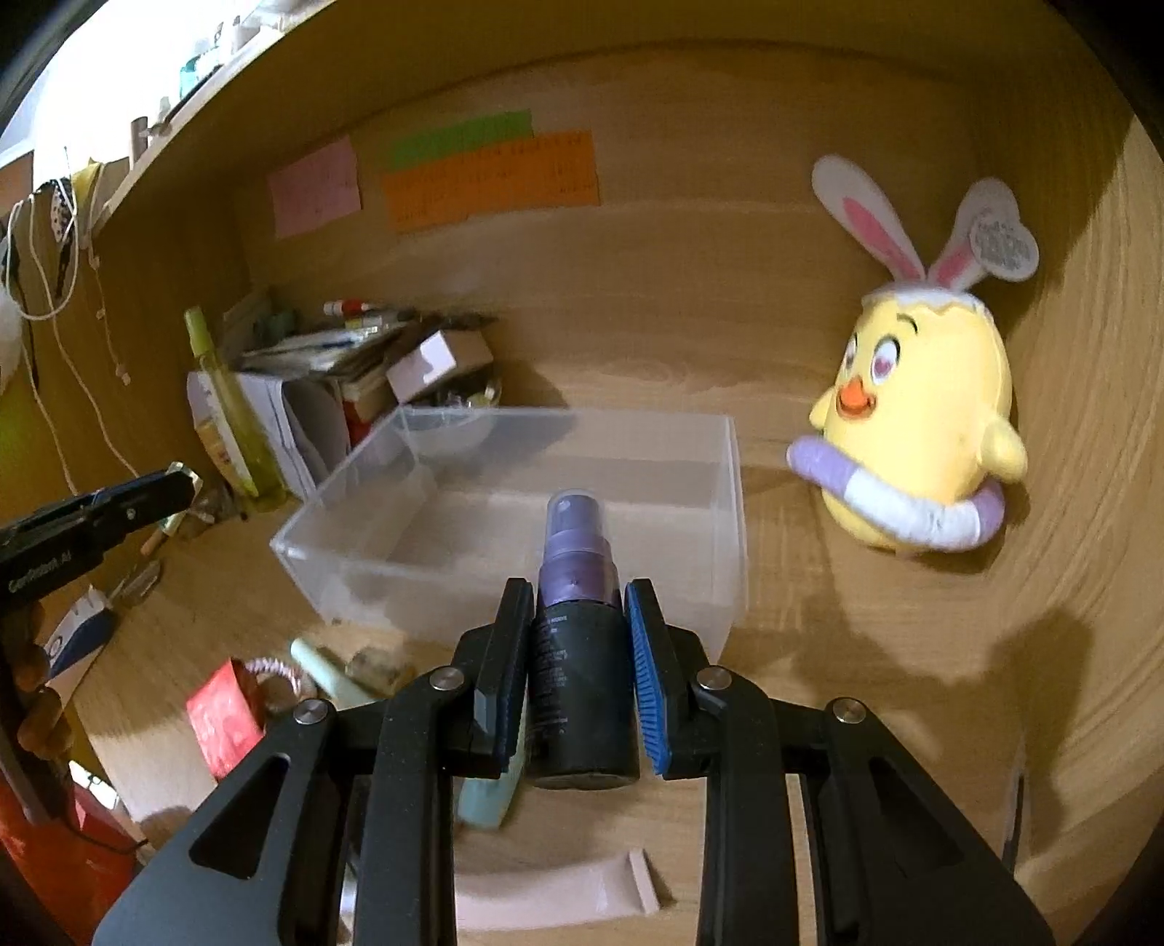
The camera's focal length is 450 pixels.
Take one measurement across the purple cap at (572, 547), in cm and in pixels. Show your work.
Real size ≈ 1.8 cm
Edge pixels: (545, 547), (610, 547)
Size in pixels = 610 − 545 = 65 px
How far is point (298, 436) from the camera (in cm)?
33.4
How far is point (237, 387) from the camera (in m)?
0.33
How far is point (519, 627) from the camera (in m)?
0.09
